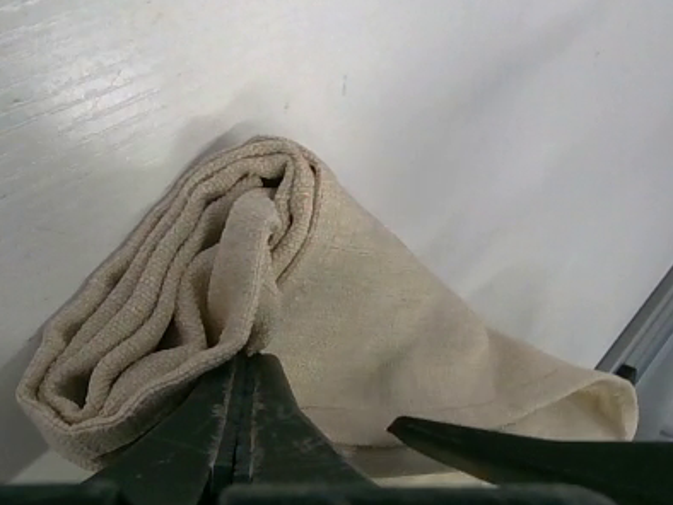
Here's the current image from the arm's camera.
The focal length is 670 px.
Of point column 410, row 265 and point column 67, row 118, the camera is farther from point column 410, row 265.
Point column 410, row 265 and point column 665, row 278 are 45.3 cm apart.
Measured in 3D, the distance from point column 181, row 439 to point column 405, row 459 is 12.4 cm.
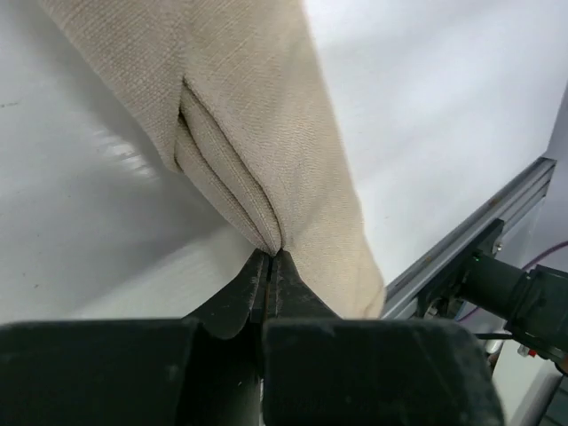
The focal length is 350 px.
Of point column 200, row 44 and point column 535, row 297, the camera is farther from point column 535, row 297.
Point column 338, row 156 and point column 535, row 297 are 31.0 cm apart.
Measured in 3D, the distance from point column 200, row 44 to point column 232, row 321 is 9.4 cm.
